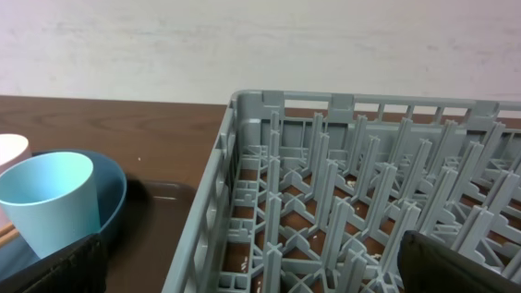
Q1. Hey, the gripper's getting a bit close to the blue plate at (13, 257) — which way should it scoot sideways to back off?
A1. right

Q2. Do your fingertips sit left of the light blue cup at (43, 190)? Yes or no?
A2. no

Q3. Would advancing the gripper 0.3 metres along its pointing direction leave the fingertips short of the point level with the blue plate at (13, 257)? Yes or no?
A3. no

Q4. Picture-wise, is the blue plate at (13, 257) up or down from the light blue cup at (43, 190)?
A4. down

